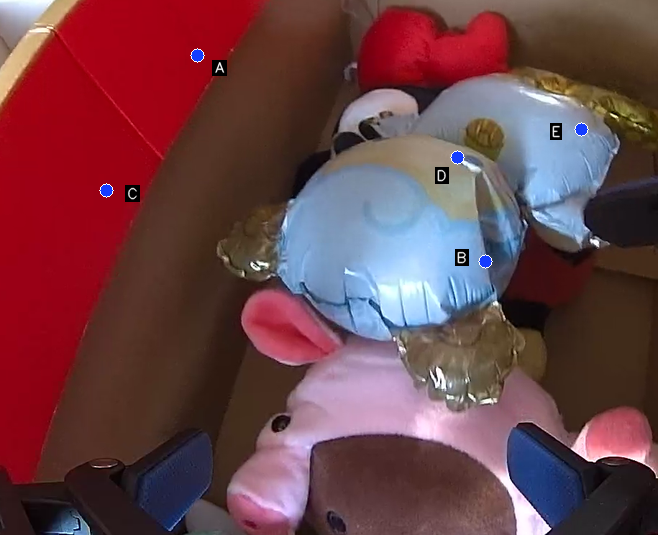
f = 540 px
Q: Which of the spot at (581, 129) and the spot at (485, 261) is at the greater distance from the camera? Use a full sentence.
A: Between the spot at (581, 129) and the spot at (485, 261), the greater distance from the camera belongs to the spot at (581, 129).
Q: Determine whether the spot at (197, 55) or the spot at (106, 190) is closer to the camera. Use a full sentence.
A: Comparing the spot at (197, 55) with the spot at (106, 190), the nearer to the camera is the spot at (106, 190).
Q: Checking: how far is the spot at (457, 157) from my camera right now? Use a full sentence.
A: The depth of the spot at (457, 157) is 171 millimetres.
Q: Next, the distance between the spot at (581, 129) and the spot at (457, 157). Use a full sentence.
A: Going straight from the spot at (581, 129) to the spot at (457, 157) covers 61 millimetres.
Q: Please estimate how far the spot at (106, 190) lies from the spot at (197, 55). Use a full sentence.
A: In the real scene, the spot at (106, 190) and the spot at (197, 55) are separated by 61 millimetres, point to point.
